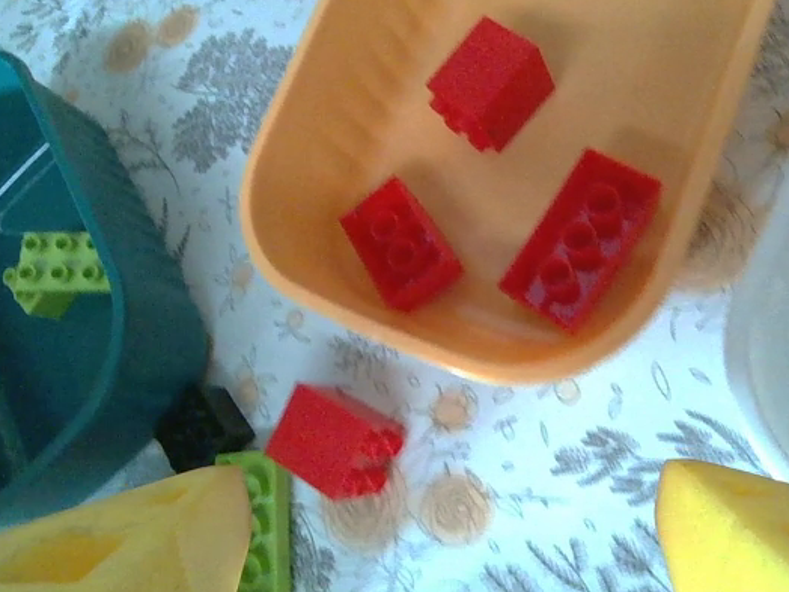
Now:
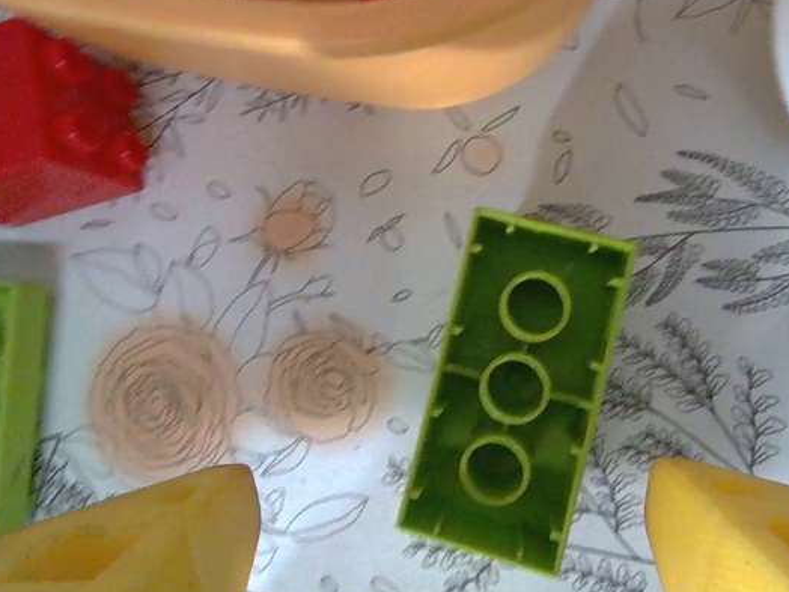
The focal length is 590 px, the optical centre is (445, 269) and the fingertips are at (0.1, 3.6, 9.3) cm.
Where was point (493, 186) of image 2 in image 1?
[572, 411]
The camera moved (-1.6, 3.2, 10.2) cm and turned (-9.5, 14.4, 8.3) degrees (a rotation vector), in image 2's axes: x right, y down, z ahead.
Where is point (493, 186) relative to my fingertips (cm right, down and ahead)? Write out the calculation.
Match in image 1: (572, 411)
Lens distortion: small
Without the rotation = (572, 411) rotated by (9.5, -14.4, -8.3) degrees = (432, 300)
Disparity in y = 300 − 186 = 114 px
Pixels from centre = 300 − 269 = 31 px
Depth = (focal length × move down − pixels from centre × move ahead) ÷ disparity = (590 × 3.2 − 31 × 10.2) ÷ 114 = (1888 − 316.2) ÷ 114 = 1571.8 ÷ 114 = 13.8 cm
Right of the camera = (x − centre x) × depth ÷ focal length = (493 − 445) × 13.8 ÷ 590 = 1.1 cm
Down from the camera = (y − centre y) × depth ÷ focal length = (186 − 269) × 13.8 ÷ 590 = -1.9 cm
From the fingertips = (right, down, depth) − fingertips = (1.1, -1.9, 13.8) − (0.1, 3.6, 9.3) = (1.0, -5.5, 4.5) cm
Between the fingers? no
